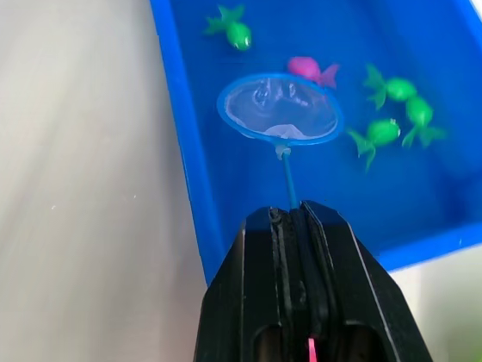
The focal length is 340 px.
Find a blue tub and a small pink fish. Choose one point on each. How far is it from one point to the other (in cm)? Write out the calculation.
Blue tub: pixel (469, 190), depth ≈ 21.4 cm
Small pink fish: pixel (305, 66), depth ≈ 23.1 cm
Gap in the image plane ≈ 13.5 cm
Depth gap = 23.1 - 21.4 = 1.7 cm
Straight-line distance = sqrt(gap in the image plane^2 + depth gap^2) = sqrt(13.5^2 + 1.7^2) = 13.6 cm
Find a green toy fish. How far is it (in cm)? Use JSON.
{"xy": [400, 90], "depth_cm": 23.3}
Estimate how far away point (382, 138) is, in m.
0.222
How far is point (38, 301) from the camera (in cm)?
18.7
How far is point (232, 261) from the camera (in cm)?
6.7
